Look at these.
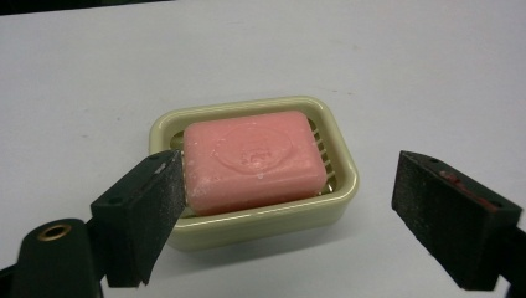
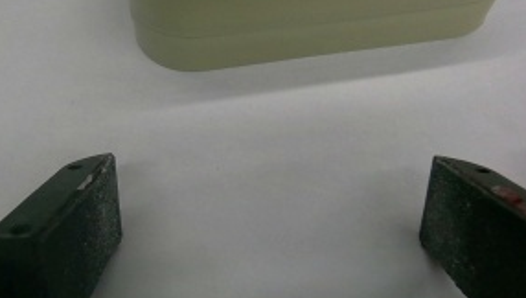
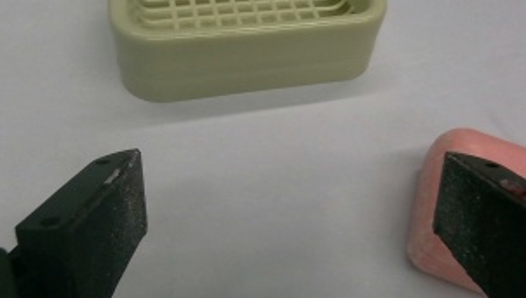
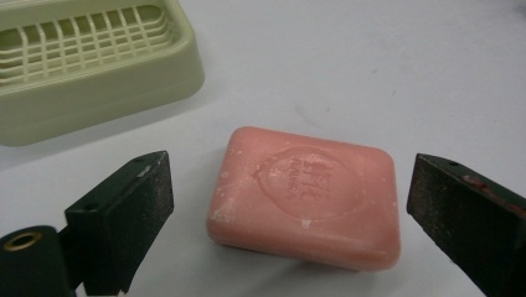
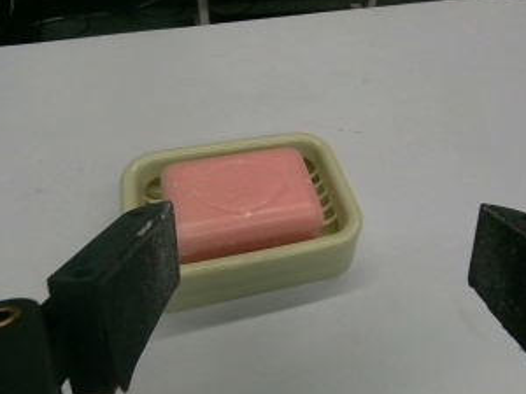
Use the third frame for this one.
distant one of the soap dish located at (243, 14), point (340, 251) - the soap dish located at (243, 14)
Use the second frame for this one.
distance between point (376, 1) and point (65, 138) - 98 millimeters
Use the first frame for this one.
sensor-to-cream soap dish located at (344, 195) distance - 154 millimeters
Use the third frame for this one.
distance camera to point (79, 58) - 177 millimeters
